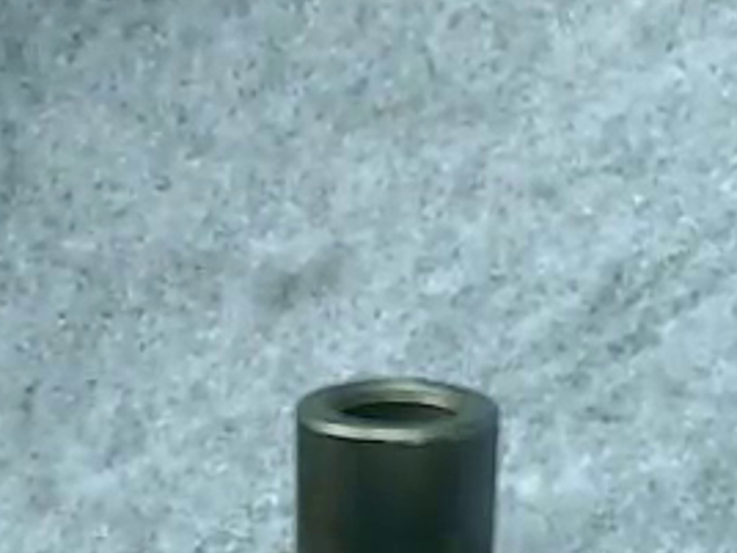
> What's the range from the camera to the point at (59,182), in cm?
23.3cm
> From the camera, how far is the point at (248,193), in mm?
216mm
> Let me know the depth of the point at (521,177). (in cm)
19.8cm
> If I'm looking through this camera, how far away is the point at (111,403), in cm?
21.3cm
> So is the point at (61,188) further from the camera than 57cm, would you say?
nope
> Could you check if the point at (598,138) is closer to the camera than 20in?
yep
